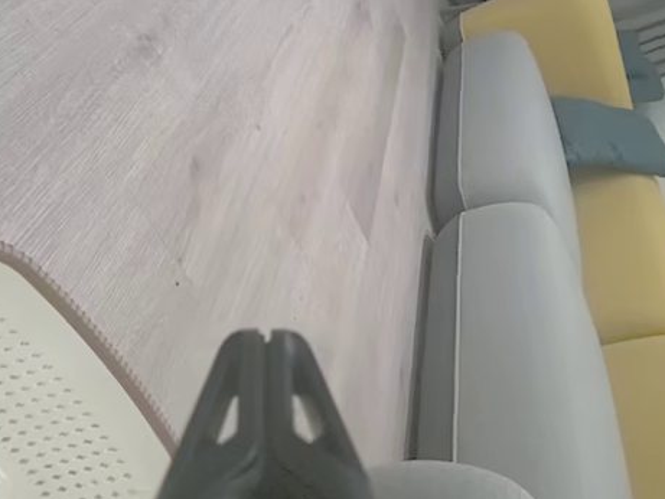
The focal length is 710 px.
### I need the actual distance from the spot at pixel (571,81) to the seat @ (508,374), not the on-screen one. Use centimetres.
206 cm

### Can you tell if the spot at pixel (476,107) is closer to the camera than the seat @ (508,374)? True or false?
False

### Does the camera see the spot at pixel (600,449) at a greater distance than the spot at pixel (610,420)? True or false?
False

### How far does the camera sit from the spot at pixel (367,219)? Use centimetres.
163 cm

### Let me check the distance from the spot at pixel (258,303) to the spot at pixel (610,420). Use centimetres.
100 cm

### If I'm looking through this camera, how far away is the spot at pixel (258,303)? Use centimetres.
105 cm

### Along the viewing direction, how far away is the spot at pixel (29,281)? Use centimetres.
46 cm

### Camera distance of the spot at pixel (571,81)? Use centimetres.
315 cm

